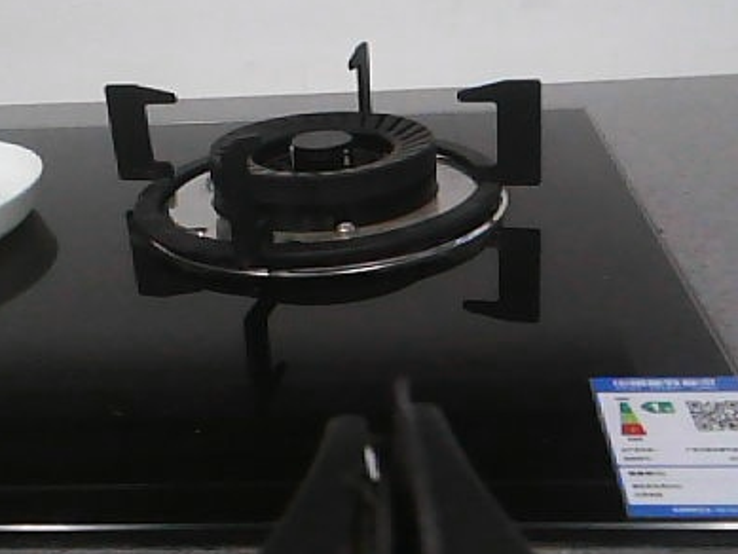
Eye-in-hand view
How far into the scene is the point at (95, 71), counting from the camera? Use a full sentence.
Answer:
The depth of the point at (95, 71) is 72.8cm.
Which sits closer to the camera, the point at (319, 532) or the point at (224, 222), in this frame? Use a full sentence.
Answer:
Out of the point at (319, 532) and the point at (224, 222), closest to the camera is the point at (319, 532).
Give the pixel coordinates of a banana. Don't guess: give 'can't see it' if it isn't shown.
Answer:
can't see it
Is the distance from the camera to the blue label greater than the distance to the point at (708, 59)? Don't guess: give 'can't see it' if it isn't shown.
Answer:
nope
